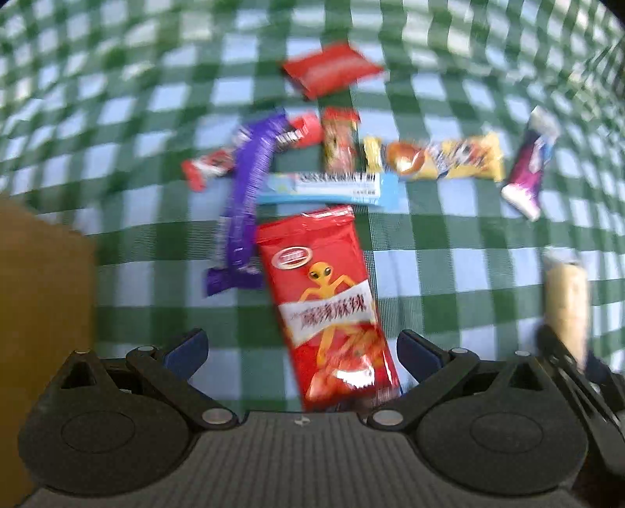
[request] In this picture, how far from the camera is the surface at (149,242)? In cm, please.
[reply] 17.3
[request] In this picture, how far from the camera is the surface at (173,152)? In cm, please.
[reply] 18.6
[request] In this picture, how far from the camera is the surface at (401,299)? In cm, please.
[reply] 16.9
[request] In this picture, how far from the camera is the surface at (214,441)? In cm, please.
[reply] 5.0
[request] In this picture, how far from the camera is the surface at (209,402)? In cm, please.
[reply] 6.4
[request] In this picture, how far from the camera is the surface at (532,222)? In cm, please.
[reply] 18.1
